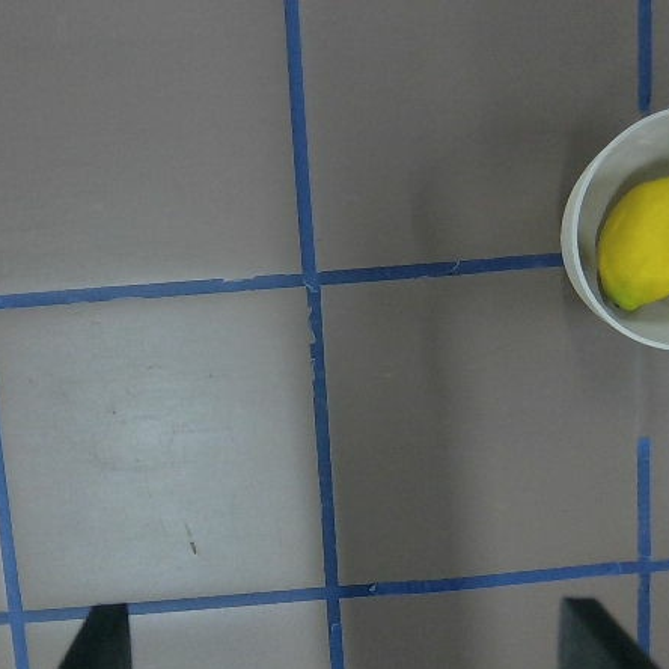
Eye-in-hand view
Along the line the hand is pointing, how far ahead of the fingertips does the lemon lie (metres)? -> 0.297
Do we move right or left to line up with the lemon? -> right
